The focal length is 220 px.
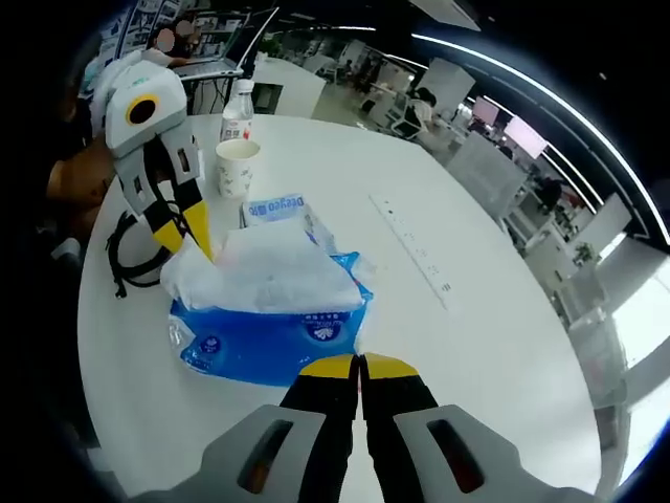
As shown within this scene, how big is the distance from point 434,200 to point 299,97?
1.969 metres

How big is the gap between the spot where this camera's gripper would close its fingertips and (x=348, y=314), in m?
0.025

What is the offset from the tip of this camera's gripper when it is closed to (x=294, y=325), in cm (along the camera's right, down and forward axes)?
(-5.0, -1.1, 0.7)

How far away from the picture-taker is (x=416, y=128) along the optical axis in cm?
269.2

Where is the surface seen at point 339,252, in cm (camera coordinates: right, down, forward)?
(-2.3, -0.6, 34.4)

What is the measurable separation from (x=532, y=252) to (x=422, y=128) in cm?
226.7

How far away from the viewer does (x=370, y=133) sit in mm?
810

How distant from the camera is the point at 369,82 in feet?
12.536

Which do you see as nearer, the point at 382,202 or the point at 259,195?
the point at 259,195

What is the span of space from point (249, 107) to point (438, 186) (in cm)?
64.7

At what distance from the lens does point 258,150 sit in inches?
11.48

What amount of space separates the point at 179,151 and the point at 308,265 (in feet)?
0.499

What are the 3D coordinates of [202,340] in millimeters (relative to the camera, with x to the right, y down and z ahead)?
(-119, 66, 135)

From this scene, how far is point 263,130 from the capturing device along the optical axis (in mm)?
511

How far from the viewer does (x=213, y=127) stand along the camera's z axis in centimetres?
43.9

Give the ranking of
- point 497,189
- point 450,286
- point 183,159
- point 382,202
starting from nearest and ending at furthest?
point 183,159 < point 450,286 < point 382,202 < point 497,189

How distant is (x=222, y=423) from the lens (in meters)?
0.141

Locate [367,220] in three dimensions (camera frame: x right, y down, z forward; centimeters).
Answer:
(2.6, -6.8, 42.2)

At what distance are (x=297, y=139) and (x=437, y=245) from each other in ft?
1.497

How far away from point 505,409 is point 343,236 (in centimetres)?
44.1

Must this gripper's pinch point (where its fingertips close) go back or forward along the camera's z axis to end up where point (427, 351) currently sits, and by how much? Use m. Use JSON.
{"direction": "forward", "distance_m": 0.163}

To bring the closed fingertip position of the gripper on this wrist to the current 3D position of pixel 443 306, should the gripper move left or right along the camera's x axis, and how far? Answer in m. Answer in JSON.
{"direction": "right", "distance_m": 0.144}

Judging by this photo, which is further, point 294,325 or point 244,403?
point 244,403

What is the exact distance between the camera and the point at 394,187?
564 mm

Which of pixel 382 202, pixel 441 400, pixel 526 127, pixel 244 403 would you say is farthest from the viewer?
pixel 526 127

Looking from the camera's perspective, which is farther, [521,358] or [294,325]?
[521,358]

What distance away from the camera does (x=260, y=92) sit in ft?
5.604
